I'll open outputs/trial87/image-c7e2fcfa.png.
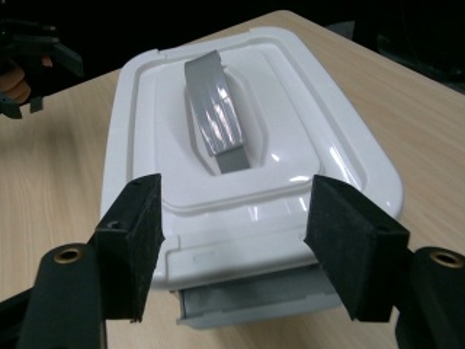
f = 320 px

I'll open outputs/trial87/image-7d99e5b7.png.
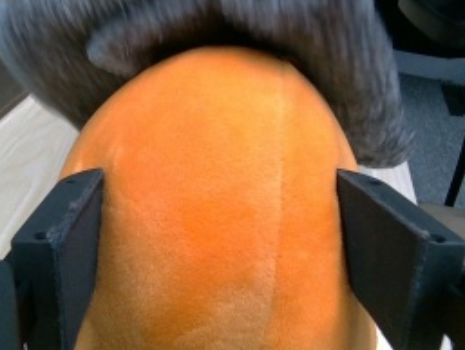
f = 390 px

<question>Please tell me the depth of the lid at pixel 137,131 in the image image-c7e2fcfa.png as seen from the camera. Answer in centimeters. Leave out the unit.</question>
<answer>23.9</answer>
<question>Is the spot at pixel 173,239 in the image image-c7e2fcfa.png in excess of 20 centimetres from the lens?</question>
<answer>No.</answer>
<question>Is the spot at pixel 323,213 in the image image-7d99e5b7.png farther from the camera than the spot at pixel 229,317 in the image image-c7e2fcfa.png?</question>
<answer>No.</answer>
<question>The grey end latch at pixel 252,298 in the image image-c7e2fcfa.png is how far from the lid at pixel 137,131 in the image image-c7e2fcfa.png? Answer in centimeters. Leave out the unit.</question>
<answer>14.9</answer>
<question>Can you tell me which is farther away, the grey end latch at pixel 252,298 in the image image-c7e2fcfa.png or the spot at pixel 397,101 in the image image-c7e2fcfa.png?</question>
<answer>spot at pixel 397,101 in the image image-c7e2fcfa.png</answer>
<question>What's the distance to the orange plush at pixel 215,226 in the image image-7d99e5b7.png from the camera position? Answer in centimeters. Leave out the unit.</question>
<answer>8.3</answer>
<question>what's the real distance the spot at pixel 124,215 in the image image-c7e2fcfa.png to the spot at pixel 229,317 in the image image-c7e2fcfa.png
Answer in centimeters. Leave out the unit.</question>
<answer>10.6</answer>
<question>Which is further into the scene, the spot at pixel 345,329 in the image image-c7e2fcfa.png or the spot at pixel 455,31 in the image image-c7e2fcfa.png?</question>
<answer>spot at pixel 455,31 in the image image-c7e2fcfa.png</answer>
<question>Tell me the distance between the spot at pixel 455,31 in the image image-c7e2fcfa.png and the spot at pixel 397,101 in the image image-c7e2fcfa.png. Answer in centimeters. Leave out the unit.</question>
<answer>132.7</answer>
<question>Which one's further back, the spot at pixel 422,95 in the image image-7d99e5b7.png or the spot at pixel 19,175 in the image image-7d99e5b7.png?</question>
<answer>spot at pixel 422,95 in the image image-7d99e5b7.png</answer>
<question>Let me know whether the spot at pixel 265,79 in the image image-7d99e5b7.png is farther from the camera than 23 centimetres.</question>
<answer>No.</answer>
